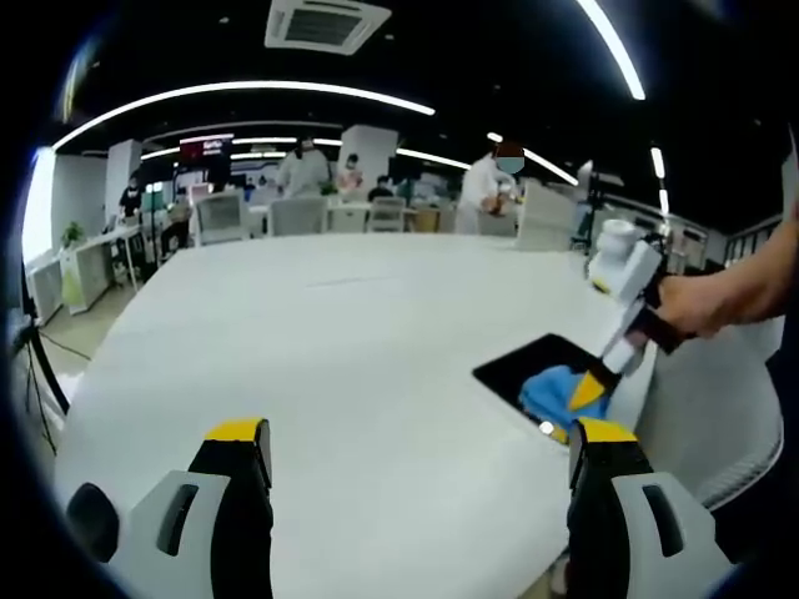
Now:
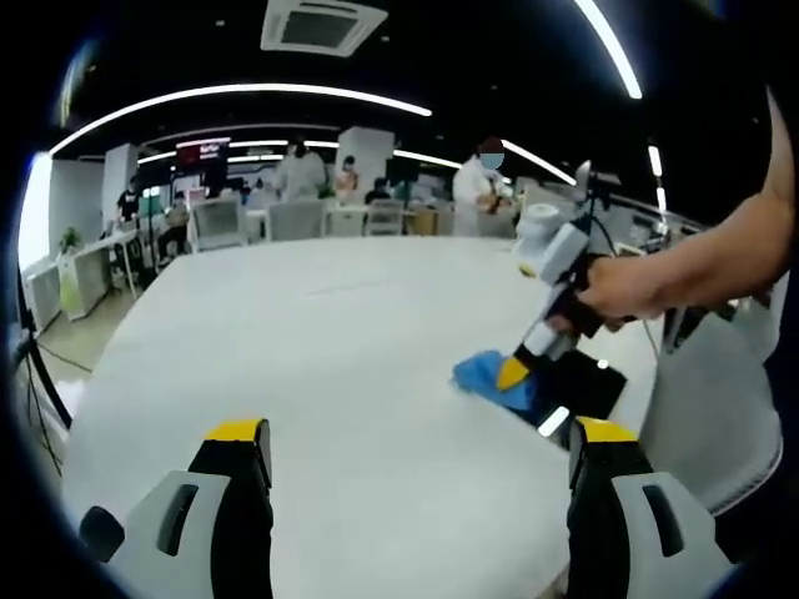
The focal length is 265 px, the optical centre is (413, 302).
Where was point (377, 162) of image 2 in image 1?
[380, 161]
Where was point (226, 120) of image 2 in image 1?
[229, 117]
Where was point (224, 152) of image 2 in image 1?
[227, 149]
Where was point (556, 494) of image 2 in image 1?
[556, 494]
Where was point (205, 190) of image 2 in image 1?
[208, 186]
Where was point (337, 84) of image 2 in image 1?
[340, 82]
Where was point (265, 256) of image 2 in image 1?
[267, 251]
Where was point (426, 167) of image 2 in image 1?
[429, 166]
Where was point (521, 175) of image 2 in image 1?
[524, 175]
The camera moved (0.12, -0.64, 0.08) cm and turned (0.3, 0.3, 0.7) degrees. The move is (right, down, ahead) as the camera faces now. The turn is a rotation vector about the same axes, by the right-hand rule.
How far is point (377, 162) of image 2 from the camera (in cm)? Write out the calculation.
In image 1: (380, 161)
Lens distortion: too large to triangulate
Depth ≈ 455.1 cm
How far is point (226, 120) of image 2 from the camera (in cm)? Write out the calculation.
In image 1: (229, 117)
Lens distortion: too large to triangulate
Depth ≈ 305.7 cm
